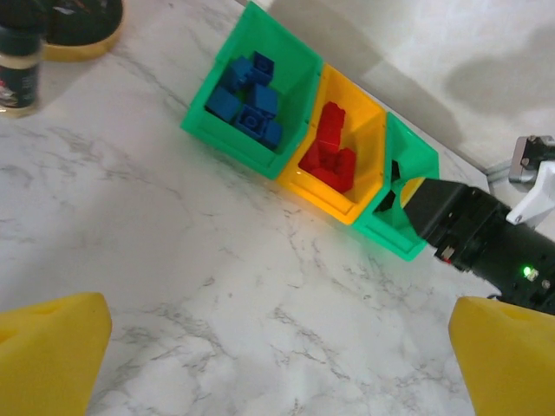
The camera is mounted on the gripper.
(1) Is this statement true or false: the blue lego at (263, 97) is not to the right of the spice bottle at (20, 42)?
Solution: false
(2) As the camera sees it, on which side, right or left, is the spice bottle at (20, 42) free to be touched without a sideways swipe also catching the blue lego at (263, 97)?
Solution: left
